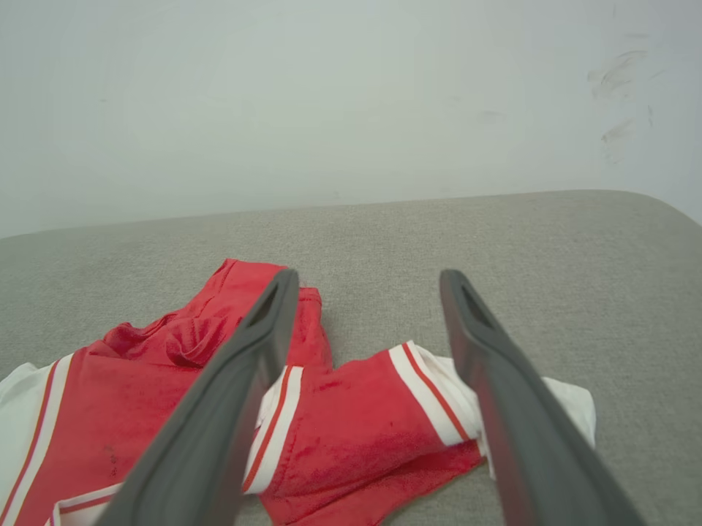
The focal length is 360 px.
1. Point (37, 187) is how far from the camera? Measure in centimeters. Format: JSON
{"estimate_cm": 73.0}
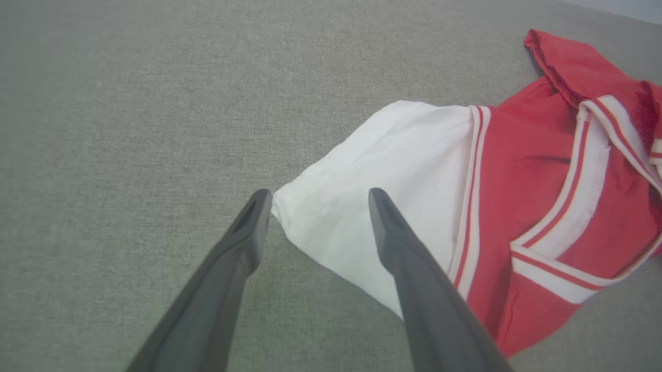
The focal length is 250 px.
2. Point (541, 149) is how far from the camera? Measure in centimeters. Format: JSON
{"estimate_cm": 17.9}
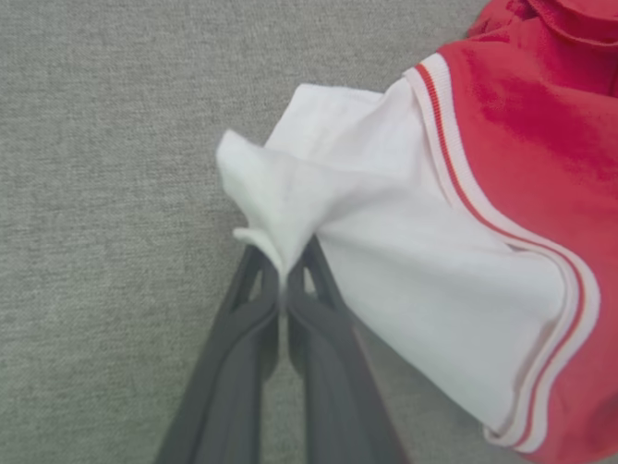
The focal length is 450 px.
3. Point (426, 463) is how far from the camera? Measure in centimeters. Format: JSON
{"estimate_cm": 15.1}
